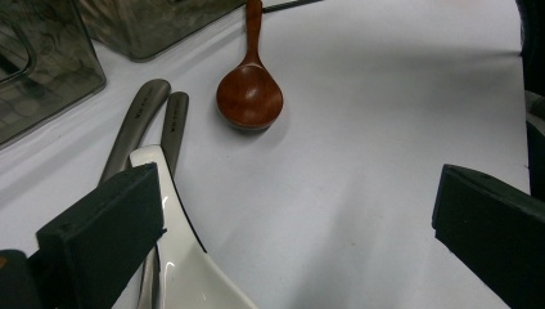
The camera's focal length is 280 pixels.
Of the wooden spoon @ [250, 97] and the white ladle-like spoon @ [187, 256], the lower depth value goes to the white ladle-like spoon.
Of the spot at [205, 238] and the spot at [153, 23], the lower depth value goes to the spot at [205, 238].
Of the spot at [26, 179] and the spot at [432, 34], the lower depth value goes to the spot at [26, 179].
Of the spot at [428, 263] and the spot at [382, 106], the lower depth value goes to the spot at [428, 263].
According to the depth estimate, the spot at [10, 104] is 0.140 metres from the camera.
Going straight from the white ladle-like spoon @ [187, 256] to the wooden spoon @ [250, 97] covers 0.099 metres.
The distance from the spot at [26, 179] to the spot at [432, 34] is 0.355 metres.
